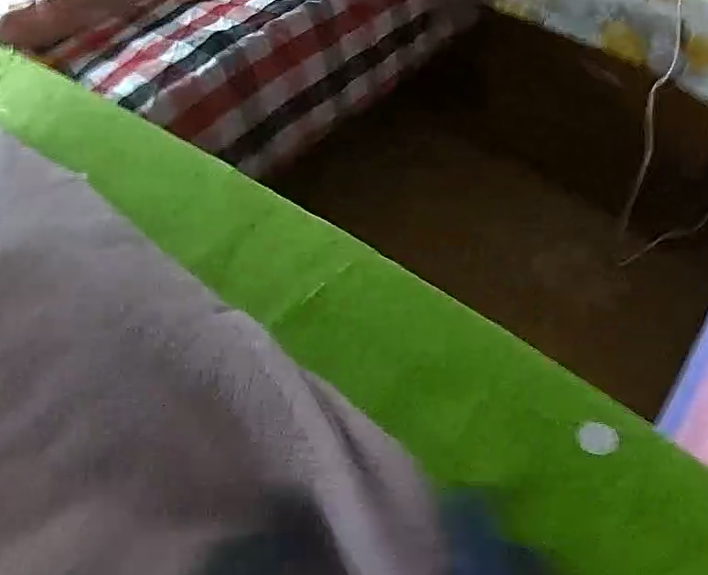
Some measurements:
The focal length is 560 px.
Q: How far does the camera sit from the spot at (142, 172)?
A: 8.7 in.
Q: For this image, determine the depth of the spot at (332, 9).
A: 29.7 in.
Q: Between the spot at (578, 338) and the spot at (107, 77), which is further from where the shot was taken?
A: The spot at (578, 338).
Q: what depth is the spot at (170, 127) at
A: 26.0 in.
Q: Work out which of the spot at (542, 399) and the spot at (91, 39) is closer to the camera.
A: The spot at (542, 399).
